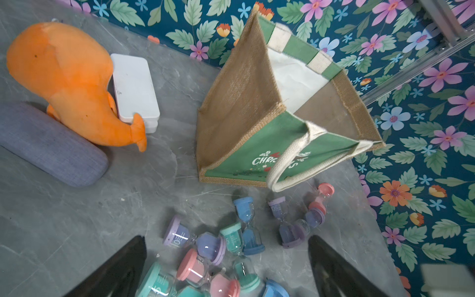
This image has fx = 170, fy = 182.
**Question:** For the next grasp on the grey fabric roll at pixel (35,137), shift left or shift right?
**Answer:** It's left for the grey fabric roll.

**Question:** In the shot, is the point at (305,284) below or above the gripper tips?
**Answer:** The point at (305,284) appears below the gripper tips in the shot.

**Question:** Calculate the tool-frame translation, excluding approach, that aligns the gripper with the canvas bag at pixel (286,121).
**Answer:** You'd go 6.5 cm right and 2.9 cm up.

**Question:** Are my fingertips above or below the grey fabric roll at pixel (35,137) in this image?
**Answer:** In the image, the fingertips are below the grey fabric roll at pixel (35,137).

